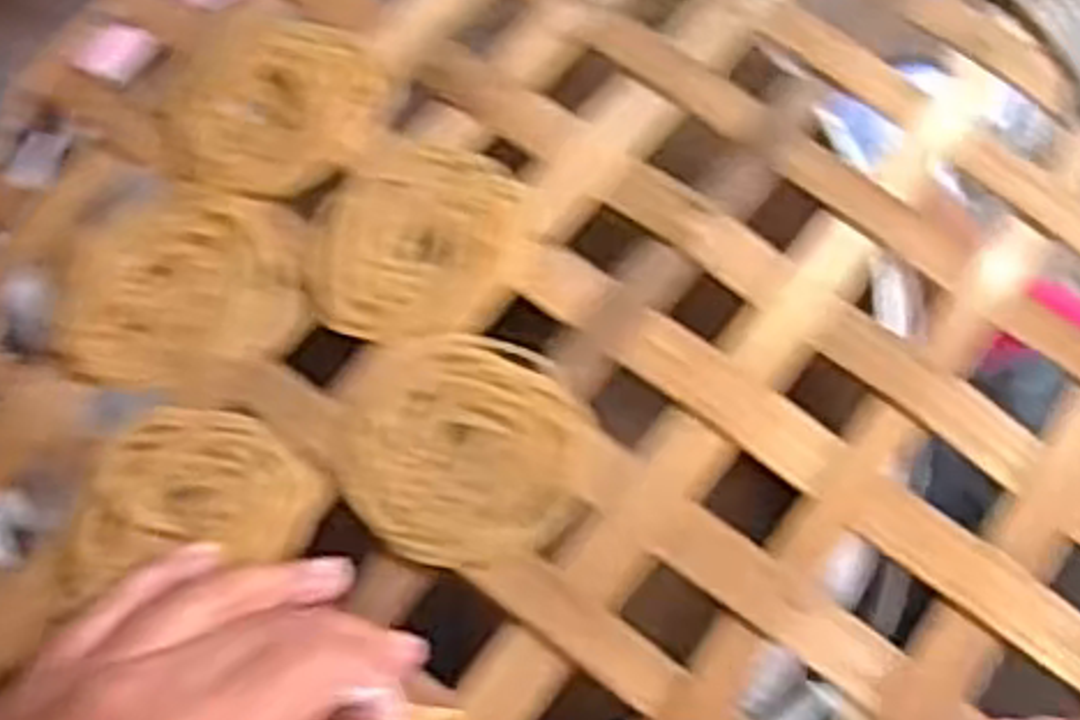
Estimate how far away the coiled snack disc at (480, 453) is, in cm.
42.7
